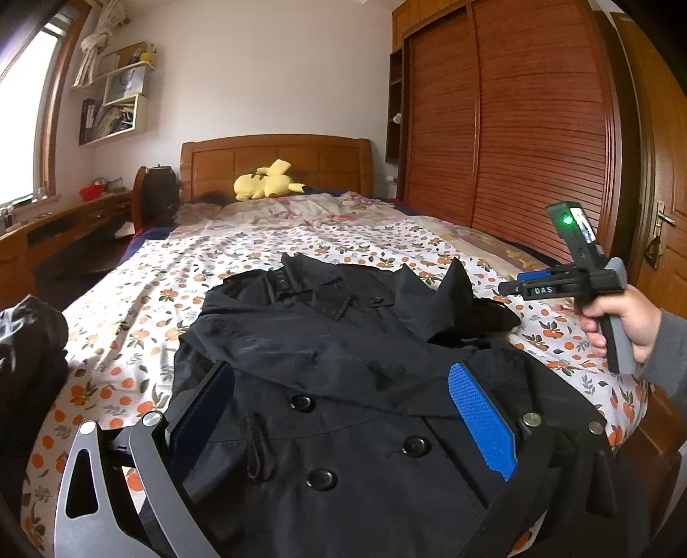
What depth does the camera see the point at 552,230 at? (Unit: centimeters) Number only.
73.3
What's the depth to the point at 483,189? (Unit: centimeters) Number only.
105.6
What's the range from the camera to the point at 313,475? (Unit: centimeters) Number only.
19.2
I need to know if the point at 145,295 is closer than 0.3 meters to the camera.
no
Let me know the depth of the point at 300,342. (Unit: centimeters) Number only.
38.2
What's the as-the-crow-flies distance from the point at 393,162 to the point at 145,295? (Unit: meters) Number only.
2.111
